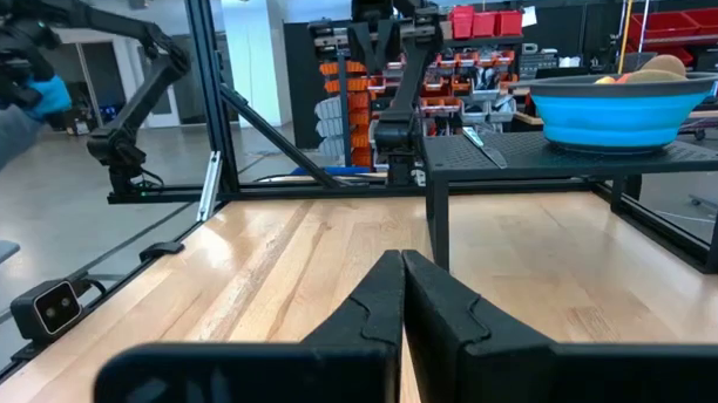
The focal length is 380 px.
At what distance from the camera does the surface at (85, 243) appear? 2.70 metres
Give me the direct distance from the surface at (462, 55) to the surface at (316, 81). 1.67 metres
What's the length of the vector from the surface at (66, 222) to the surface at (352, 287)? 3.58 metres
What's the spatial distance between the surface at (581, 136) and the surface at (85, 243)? 3.18 metres
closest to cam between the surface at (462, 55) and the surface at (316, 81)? the surface at (462, 55)
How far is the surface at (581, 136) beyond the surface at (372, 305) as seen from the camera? 0.37 metres
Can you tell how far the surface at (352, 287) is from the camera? 0.46 metres
